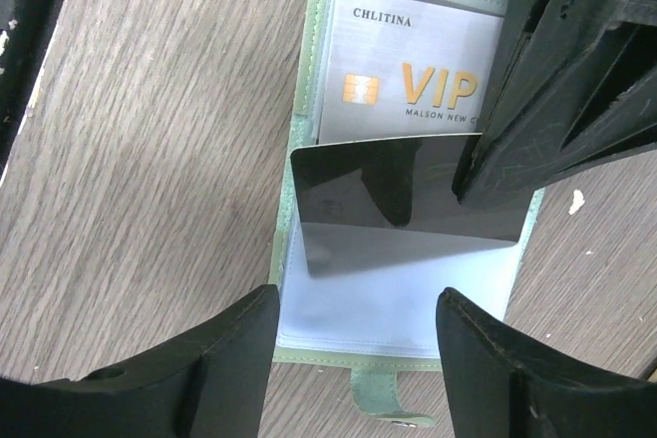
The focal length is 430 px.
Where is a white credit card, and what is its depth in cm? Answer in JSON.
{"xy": [413, 47], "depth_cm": 13.7}
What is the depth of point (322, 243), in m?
0.155
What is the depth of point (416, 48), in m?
0.138
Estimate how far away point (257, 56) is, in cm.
13.8
